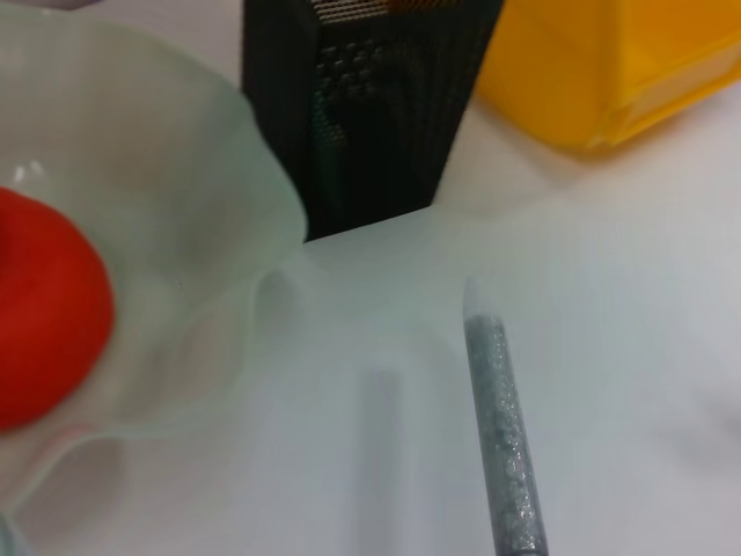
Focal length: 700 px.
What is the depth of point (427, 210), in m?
0.332
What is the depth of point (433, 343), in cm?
29.0
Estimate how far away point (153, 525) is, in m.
0.234
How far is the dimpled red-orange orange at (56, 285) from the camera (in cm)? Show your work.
Real span ≈ 6.8 cm
Opposite edges: (56, 211), (56, 404)
Span in the image = 404 − 211 = 193 px
Distance from the camera = focal length × real span ÷ span in the image = 700 × 6.8 ÷ 193 = 24.7 cm
